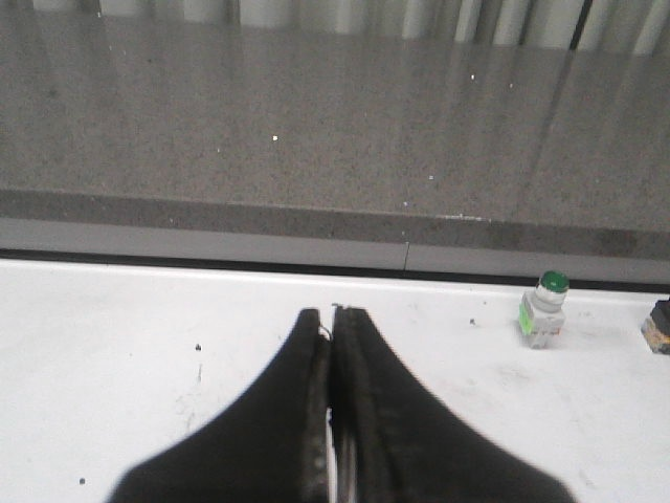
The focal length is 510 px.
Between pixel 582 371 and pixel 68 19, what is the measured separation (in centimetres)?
103.4

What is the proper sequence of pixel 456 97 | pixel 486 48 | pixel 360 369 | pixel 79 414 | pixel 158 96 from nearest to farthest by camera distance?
pixel 360 369 < pixel 79 414 < pixel 158 96 < pixel 456 97 < pixel 486 48

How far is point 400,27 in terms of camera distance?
104.2 centimetres

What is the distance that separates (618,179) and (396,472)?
0.643m

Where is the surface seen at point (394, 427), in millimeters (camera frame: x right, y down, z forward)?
(8, 28, 71)

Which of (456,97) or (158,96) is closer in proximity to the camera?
(158,96)

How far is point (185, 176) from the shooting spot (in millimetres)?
553

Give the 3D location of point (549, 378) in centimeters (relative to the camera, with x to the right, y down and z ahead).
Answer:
(20.1, 14.2, 48.7)

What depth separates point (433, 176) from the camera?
0.588m

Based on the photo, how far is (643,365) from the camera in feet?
1.664

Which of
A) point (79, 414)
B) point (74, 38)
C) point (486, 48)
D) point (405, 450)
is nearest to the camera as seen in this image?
point (405, 450)

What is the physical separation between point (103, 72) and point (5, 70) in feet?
0.446

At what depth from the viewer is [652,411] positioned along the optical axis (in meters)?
0.465

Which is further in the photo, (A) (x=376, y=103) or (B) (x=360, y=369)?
(A) (x=376, y=103)

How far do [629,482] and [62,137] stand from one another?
0.659 meters

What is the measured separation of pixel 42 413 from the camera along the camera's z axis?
424 mm

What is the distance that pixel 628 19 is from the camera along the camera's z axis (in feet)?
3.380

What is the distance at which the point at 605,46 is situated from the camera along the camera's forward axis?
1.061 m

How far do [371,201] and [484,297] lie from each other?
168 mm

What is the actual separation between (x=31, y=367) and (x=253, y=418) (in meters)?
0.474

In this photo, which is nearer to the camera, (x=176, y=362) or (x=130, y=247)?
(x=176, y=362)

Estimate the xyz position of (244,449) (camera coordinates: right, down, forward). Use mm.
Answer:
(-11, 27, 64)

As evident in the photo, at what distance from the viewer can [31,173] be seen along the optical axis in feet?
1.761
